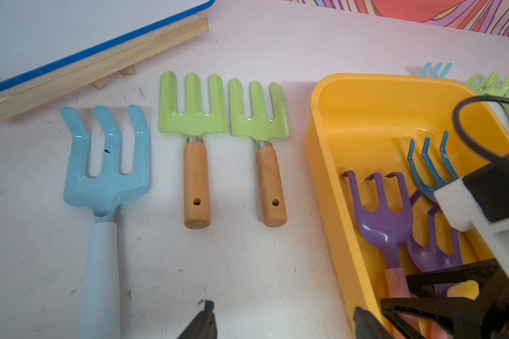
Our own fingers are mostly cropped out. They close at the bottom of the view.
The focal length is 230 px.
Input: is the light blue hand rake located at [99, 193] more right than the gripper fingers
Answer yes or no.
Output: no
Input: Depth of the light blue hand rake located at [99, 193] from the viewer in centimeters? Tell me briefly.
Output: Roughly 20.3 centimetres.
